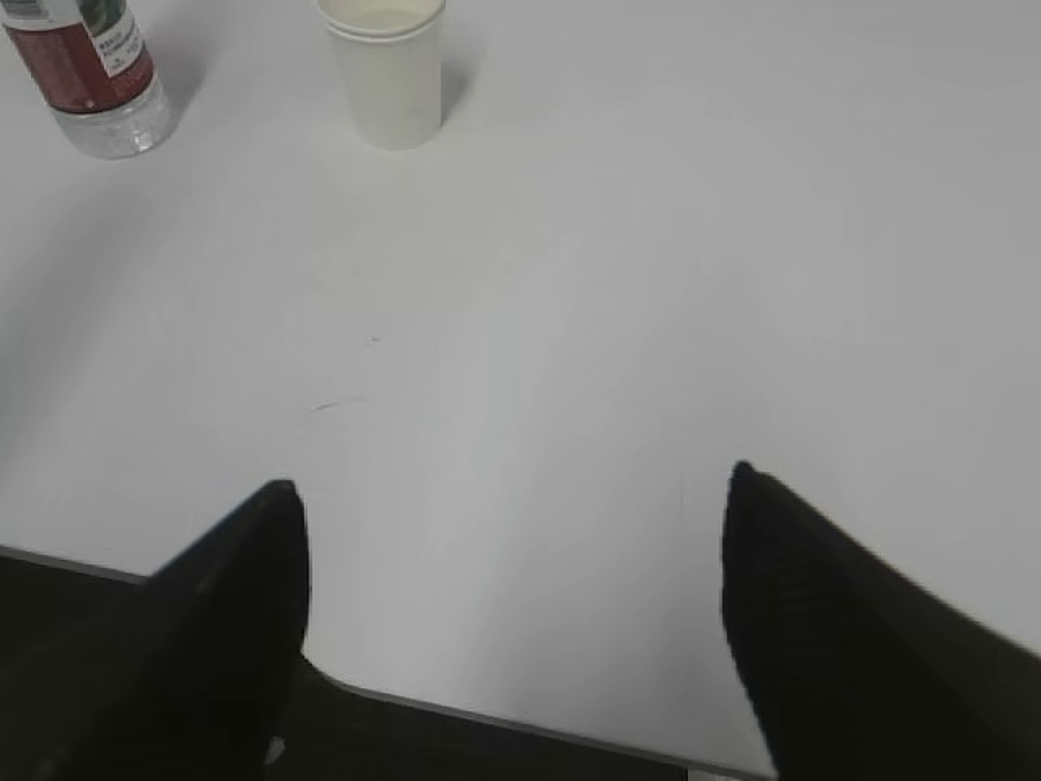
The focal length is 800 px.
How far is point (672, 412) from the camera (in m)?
0.38
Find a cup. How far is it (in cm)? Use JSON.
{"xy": [384, 39], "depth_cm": 40.5}
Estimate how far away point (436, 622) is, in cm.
32.9
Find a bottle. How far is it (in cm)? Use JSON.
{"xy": [82, 47], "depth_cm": 41.3}
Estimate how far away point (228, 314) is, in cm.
41.3
